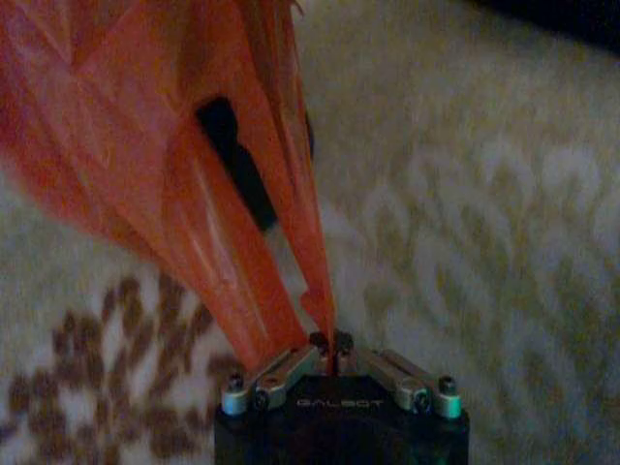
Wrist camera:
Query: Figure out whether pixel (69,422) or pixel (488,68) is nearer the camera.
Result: pixel (69,422)
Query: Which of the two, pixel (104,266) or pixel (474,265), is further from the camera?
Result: pixel (104,266)
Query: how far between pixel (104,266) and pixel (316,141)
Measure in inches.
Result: 9.6
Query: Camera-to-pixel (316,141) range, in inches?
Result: 14.4
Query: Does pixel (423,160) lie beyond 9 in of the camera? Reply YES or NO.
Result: YES.
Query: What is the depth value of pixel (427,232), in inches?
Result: 11.3
